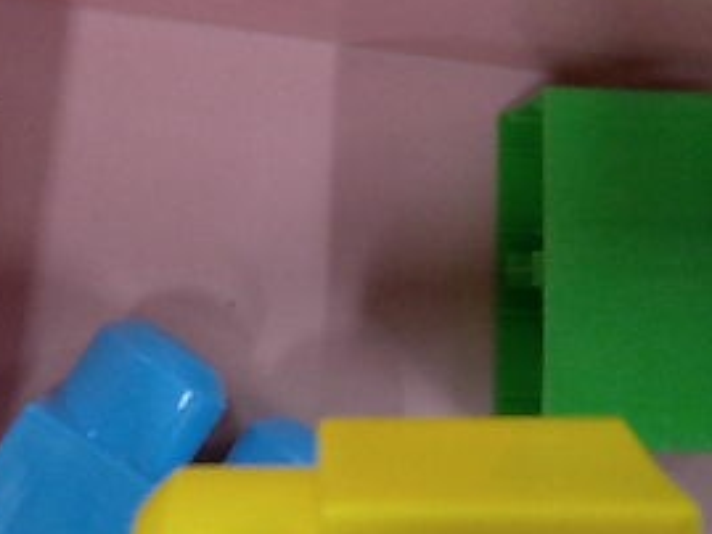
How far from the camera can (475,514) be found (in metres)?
0.12

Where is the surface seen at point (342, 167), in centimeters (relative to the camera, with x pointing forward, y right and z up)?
(23.4, -0.3, 1.9)

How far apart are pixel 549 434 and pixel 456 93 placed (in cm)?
10.7

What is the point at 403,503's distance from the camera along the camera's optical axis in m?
0.12

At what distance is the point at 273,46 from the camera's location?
0.23 meters

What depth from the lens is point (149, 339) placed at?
0.691ft

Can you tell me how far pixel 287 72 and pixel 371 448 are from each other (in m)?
0.11

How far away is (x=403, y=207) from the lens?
0.24 meters

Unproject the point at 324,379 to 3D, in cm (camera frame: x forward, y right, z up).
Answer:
(23.5, -0.6, -2.1)

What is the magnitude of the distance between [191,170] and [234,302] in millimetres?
26

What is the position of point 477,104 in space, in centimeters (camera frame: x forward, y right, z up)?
(23.8, 2.4, 3.2)

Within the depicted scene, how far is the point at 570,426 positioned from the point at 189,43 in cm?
11.8

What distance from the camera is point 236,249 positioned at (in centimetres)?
23.2

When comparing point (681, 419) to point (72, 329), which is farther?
point (72, 329)

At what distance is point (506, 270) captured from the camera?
0.765 feet

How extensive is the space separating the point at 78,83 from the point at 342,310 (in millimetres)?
66

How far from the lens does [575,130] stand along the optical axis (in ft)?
0.68

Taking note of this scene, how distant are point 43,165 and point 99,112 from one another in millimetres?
14

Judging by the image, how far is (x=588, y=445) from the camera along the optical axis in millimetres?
140
